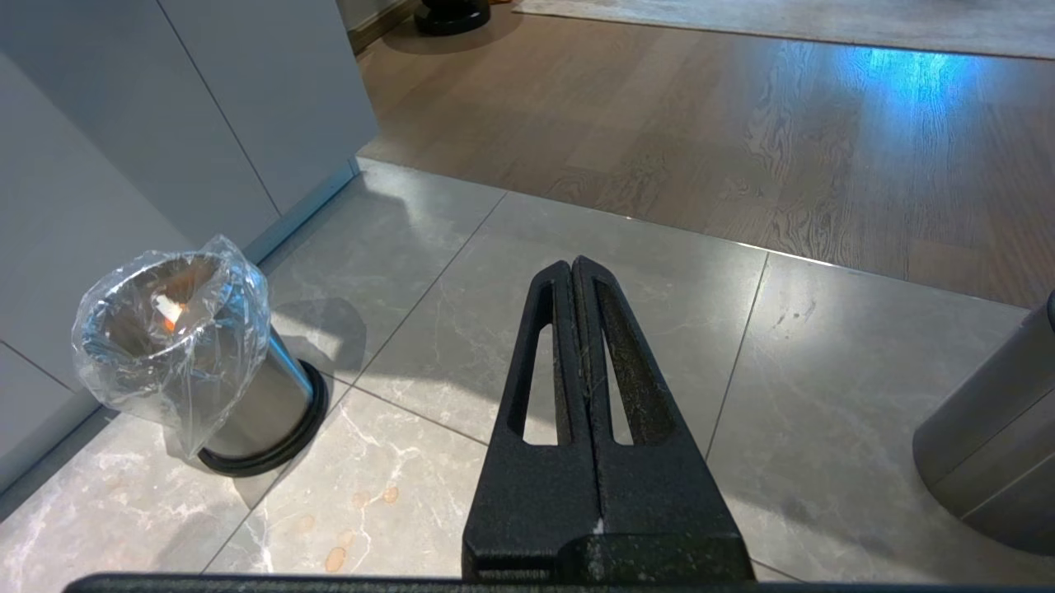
| the trash bin at column 185, row 361 distance from viewpoint | 25.6 inches |
